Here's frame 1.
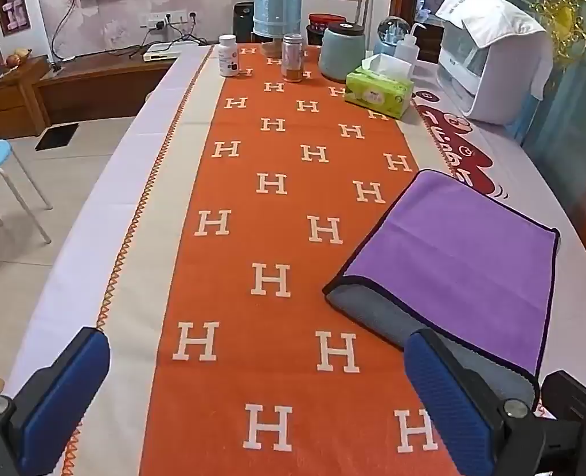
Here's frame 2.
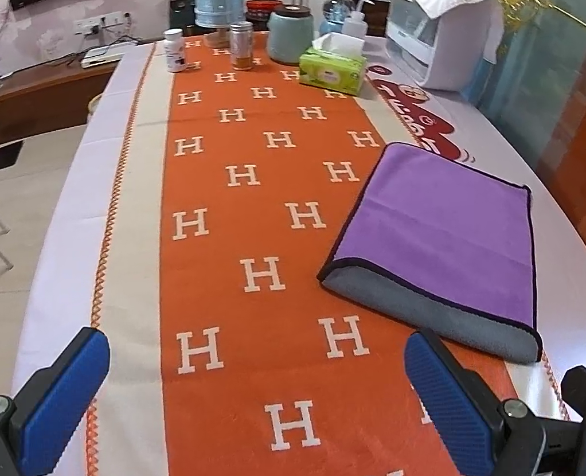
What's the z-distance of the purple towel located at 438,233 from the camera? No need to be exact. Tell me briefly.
454 mm, roughly.

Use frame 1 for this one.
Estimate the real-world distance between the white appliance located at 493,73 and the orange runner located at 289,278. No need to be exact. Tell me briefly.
640 mm or so.

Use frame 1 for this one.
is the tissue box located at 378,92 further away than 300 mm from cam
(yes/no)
Yes

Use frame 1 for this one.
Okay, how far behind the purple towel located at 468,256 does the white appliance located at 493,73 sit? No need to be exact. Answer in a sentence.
The white appliance located at 493,73 is 172 mm farther back.

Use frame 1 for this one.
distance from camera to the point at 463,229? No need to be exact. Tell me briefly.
Approximately 484 mm.

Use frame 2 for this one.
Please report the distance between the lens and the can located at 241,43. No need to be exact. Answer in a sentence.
That's 695 mm.

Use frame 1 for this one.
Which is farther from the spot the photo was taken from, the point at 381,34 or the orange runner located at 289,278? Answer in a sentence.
That would be the point at 381,34.

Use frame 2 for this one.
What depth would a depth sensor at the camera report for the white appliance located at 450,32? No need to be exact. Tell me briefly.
Somewhere near 629 mm.

